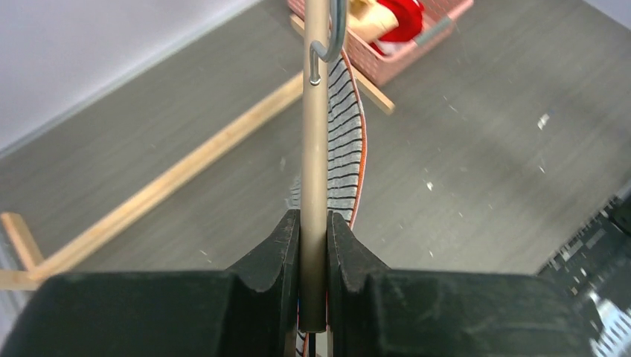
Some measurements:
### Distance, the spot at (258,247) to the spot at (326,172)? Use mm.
40 millimetres

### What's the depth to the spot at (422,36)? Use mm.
510 millimetres

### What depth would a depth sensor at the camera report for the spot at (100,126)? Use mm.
577 millimetres

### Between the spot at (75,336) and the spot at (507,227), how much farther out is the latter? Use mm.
456 millimetres

